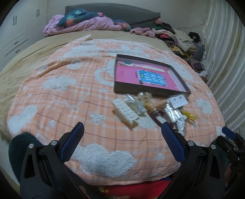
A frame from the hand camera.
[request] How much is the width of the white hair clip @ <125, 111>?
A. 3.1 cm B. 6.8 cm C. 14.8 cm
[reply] A
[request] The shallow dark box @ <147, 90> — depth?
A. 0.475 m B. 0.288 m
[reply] B
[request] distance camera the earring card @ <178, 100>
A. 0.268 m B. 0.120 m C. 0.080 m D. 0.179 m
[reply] A
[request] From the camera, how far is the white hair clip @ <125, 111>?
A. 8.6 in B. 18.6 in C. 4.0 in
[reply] A
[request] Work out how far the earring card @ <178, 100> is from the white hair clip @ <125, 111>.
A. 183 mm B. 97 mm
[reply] A
